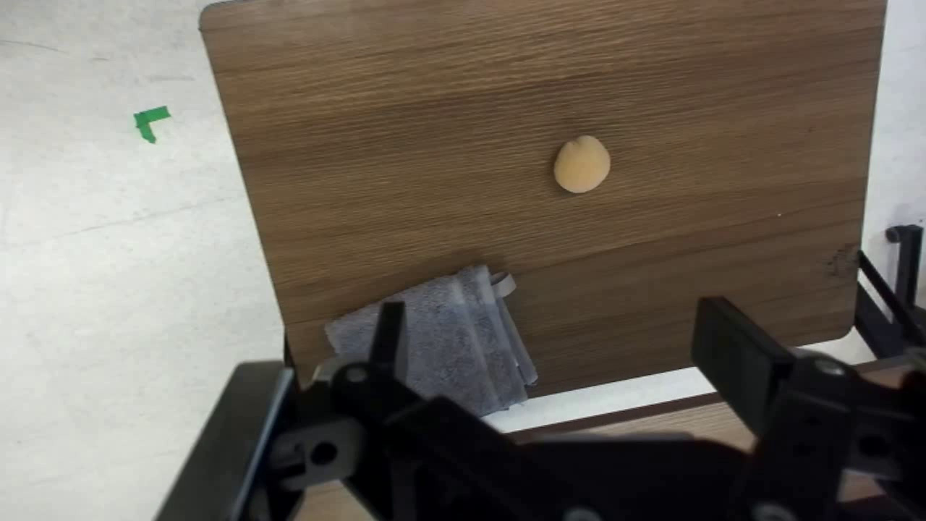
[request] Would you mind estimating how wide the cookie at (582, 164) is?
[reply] 0.056 m.
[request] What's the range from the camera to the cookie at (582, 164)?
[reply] 0.519 m.
